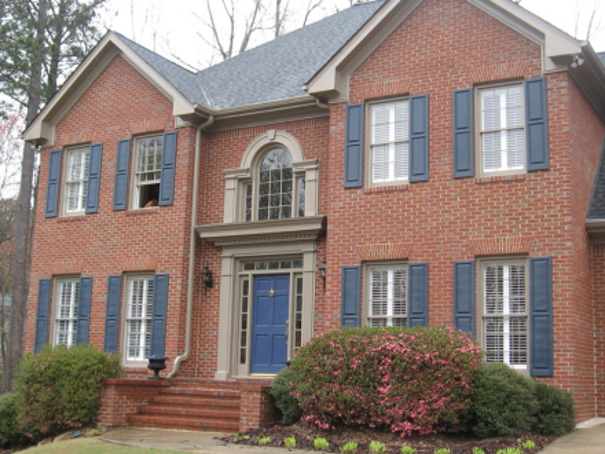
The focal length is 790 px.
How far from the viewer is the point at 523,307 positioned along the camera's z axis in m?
12.3

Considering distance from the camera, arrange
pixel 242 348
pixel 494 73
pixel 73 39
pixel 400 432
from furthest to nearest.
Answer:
pixel 73 39 → pixel 242 348 → pixel 494 73 → pixel 400 432

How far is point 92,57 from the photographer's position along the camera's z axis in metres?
17.4

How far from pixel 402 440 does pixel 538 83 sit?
6.09 metres

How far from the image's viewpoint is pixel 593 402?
1287cm

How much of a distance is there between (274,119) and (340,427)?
6.79m

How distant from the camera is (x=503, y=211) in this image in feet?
41.5

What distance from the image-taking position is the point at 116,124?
1711 cm

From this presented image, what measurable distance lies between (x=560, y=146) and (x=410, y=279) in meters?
3.20

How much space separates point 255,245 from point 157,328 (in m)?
2.53

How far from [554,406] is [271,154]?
750 cm

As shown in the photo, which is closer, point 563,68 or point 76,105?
point 563,68

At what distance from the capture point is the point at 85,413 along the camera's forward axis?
13374 mm

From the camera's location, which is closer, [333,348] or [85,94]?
[333,348]

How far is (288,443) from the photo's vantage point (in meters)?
11.0

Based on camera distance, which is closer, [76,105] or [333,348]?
[333,348]

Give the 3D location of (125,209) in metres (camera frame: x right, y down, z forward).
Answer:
(-3.69, -0.36, 16.56)

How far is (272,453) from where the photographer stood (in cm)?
1038

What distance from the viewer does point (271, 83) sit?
1704 centimetres

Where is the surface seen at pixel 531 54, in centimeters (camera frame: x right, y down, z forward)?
(372, -280, 1286)

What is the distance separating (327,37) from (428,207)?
6.67 m

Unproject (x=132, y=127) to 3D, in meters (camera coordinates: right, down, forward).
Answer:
(-3.60, -2.12, 16.82)

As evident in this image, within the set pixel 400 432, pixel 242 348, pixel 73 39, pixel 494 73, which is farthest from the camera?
pixel 73 39
